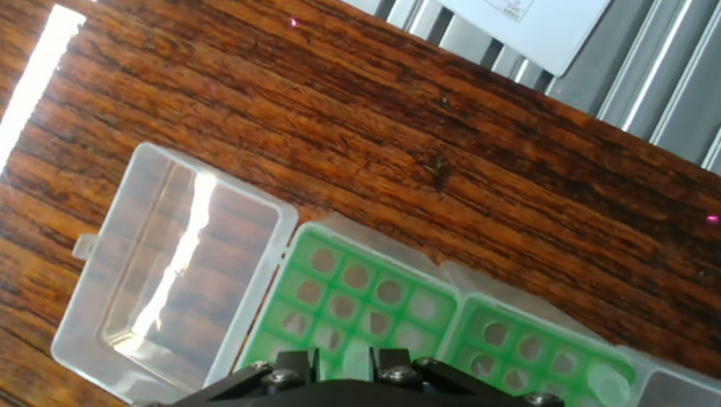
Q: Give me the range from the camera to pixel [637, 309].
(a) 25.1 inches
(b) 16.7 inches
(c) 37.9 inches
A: b
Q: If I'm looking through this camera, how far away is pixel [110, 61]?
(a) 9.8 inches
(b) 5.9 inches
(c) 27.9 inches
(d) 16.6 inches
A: d
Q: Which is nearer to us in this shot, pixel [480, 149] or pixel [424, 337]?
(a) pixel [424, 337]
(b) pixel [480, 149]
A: a
